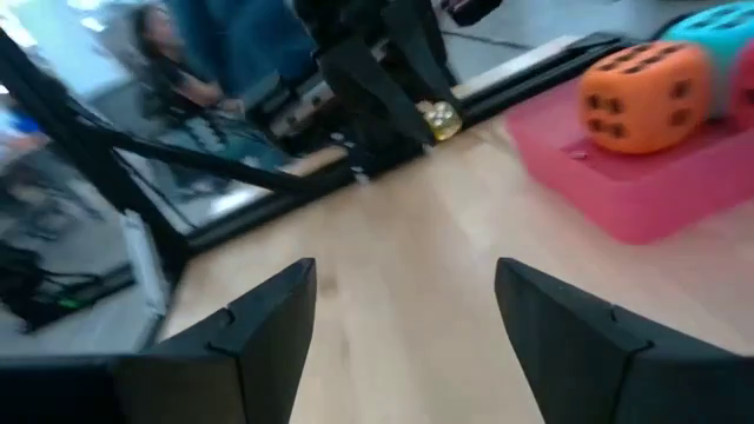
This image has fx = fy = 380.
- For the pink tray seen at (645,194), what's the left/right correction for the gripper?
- 0.167 metres right
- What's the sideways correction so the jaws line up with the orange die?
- 0.215 metres right
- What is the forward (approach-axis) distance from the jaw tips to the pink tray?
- 0.142 metres
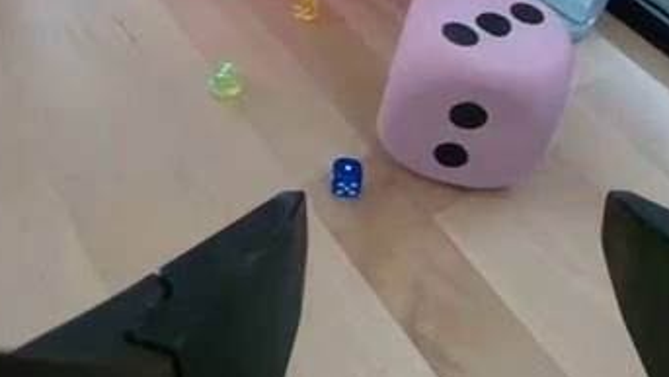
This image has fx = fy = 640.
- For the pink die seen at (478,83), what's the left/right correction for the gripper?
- 0.021 metres right
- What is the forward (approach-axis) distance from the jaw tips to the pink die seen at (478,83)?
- 0.166 metres
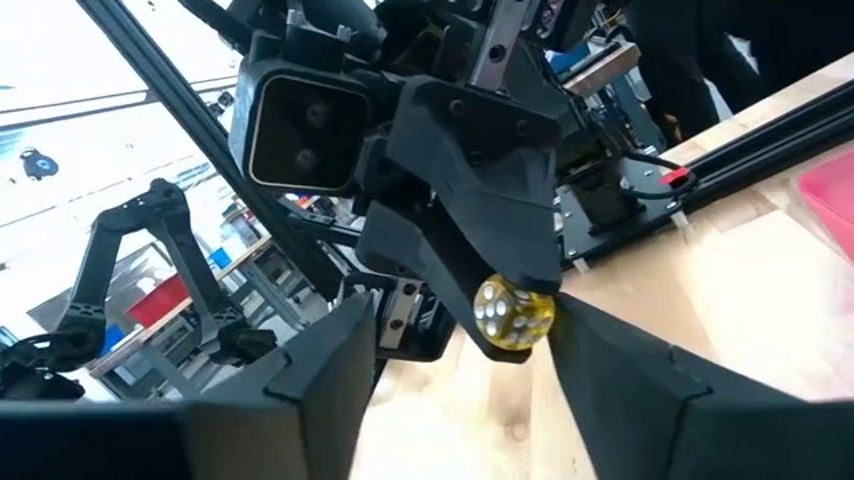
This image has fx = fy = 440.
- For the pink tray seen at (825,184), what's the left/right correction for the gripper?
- 0.239 metres right
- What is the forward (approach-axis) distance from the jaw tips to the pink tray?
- 0.168 metres
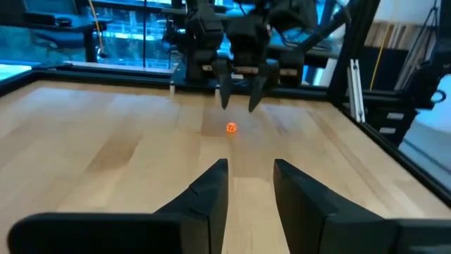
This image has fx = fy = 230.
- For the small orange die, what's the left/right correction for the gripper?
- 0.005 metres left
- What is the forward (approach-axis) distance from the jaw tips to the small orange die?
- 0.305 metres
